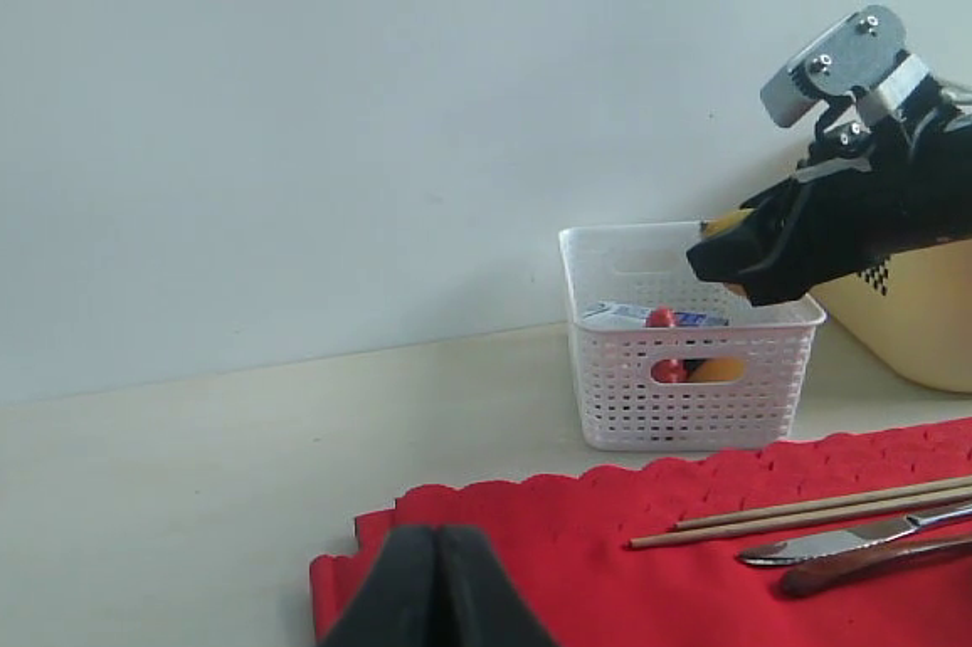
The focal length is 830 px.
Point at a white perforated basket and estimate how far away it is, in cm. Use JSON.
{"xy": [633, 264], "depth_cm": 73.3}
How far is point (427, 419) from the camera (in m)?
0.619
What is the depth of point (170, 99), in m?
0.610
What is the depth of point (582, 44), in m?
0.670
